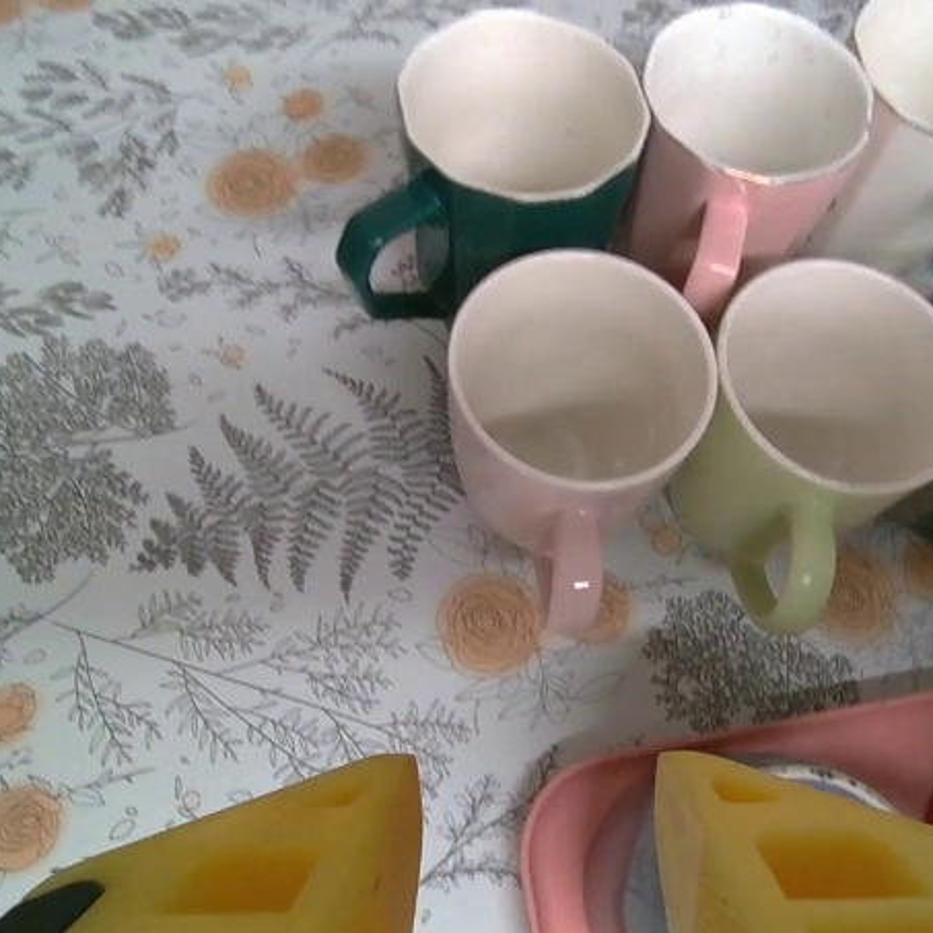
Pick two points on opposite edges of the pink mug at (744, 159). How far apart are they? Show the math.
Actual span ~ 7.9 cm
Opposite edges: (643, 81), (820, 217)
Apparent span = sqrt((820 - 643)**2 + (217 - 81)**2) = 223 px
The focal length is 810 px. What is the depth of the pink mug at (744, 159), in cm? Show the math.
Depth = focal length * actual span / apparent span = 810 * 7.9 / 223 = 28.7 cm
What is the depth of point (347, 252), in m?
0.258
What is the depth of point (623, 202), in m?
0.278
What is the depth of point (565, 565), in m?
0.228
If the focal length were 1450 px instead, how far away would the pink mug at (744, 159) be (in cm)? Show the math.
Depth = focal length * actual span / apparent span = 1450 * 7.9 / 223 = 51.4 cm
